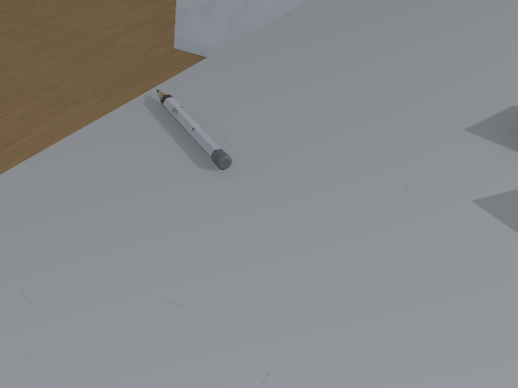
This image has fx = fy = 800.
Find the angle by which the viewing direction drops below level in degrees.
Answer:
30 degrees
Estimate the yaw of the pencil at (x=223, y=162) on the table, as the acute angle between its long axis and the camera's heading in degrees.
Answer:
31 degrees
